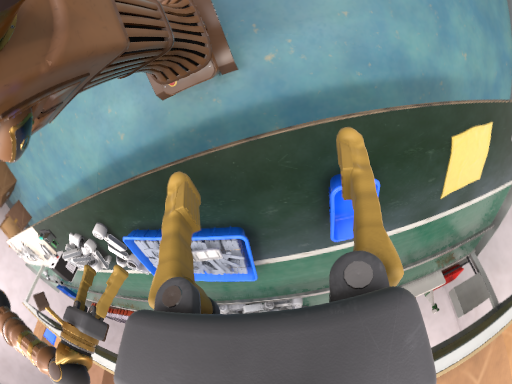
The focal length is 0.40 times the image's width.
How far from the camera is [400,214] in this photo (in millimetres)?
588

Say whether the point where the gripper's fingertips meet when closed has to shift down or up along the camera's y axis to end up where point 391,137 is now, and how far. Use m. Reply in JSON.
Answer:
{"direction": "up", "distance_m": 0.119}

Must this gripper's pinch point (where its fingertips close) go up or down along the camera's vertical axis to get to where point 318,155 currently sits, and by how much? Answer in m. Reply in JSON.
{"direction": "up", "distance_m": 0.069}

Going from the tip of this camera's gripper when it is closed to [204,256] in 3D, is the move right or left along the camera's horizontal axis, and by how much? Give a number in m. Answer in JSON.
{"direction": "left", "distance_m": 0.176}

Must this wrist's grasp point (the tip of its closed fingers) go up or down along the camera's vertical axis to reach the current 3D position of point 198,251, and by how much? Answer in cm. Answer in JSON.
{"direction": "down", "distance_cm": 21.0}

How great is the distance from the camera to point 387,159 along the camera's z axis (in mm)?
458

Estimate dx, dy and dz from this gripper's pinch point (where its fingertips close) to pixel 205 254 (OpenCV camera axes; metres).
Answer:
(-0.171, 0.224, 0.497)

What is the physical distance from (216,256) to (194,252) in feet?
0.241

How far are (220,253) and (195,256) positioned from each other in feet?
0.332

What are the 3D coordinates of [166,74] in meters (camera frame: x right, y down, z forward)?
(-0.404, -0.530, 0.745)

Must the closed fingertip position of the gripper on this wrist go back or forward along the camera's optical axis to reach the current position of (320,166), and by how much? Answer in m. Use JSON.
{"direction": "forward", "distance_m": 0.347}

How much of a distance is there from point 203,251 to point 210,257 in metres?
0.040

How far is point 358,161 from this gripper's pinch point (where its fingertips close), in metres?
0.063

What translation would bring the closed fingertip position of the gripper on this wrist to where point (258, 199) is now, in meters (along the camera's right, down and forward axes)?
(0.003, 0.038, 0.417)

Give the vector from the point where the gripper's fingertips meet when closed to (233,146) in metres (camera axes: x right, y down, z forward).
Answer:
(-0.056, -0.086, 0.319)

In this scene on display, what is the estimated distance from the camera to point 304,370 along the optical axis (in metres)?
0.028

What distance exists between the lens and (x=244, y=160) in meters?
0.476

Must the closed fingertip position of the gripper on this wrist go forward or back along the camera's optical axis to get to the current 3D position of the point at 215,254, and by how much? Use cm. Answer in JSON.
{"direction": "forward", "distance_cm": 49.3}

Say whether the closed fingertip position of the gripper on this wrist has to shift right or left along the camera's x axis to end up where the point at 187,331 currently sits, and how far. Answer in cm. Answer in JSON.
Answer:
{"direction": "left", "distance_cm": 2.2}

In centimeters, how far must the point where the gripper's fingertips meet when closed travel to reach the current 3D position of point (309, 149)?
35.0
